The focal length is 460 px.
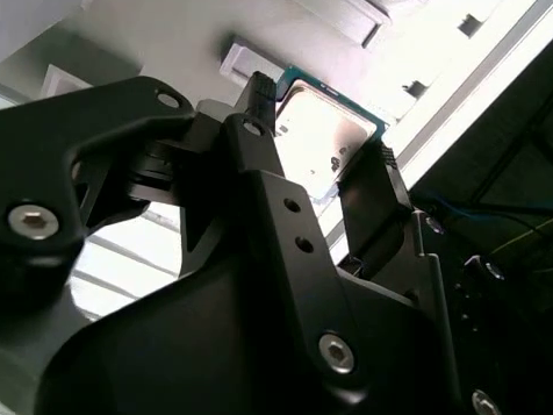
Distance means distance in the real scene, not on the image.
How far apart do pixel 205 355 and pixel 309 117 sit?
3.88 inches

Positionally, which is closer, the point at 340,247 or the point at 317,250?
the point at 317,250

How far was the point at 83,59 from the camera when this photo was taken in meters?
0.24

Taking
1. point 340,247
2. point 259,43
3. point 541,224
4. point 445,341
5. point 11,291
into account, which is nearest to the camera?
point 11,291

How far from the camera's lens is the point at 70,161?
7.9 cm

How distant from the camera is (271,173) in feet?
0.32

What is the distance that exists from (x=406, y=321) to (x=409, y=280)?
0.02 meters

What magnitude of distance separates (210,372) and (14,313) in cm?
2.9

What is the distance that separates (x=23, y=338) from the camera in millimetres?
63

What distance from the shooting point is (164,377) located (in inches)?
2.36

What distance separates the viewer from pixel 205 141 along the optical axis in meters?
0.11

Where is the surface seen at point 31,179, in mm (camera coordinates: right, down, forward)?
(-38, -4, 71)

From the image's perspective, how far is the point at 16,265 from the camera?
6.1 cm

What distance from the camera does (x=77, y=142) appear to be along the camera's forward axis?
8.3 cm

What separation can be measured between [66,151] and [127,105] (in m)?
0.02

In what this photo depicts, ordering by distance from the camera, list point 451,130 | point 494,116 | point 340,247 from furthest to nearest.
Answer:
point 494,116
point 340,247
point 451,130

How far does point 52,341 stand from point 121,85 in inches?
2.44

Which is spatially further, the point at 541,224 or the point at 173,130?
the point at 541,224

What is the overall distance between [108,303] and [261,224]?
31.1 centimetres

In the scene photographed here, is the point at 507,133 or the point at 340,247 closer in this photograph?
the point at 340,247

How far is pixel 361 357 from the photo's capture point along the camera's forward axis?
0.226 feet

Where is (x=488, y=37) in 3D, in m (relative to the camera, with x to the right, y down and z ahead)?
(0.109, -0.087, 0.237)

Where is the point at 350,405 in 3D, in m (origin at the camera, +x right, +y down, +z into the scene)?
(0.010, 0.028, 0.063)
